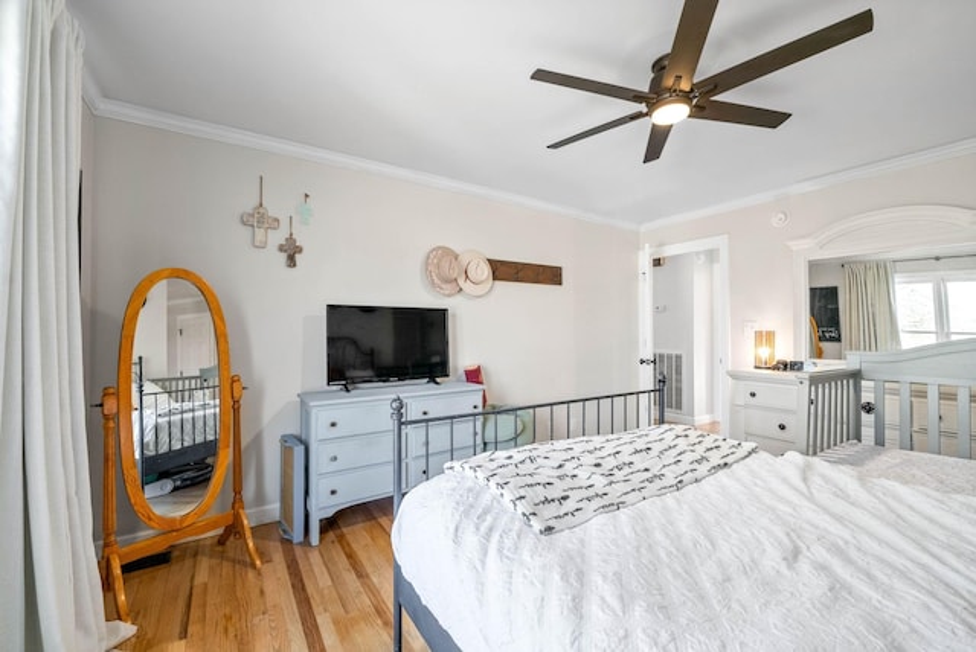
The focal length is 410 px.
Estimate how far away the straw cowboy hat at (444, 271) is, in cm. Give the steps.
Opposite edges: (444, 245), (444, 295)
Physical span ≈ 40.0 cm
Span in the image = 295 - 245 = 50 px
Depth = focal length × physical span / span in the image = 410 × 40.0 / 50 = 328.0 cm
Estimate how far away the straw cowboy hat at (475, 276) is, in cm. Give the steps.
Opposite edges: (475, 251), (475, 297)
Physical span ≈ 38.8 cm
Span in the image = 297 - 251 = 46 px
Depth = focal length × physical span / span in the image = 410 × 38.8 / 46 = 345.8 cm
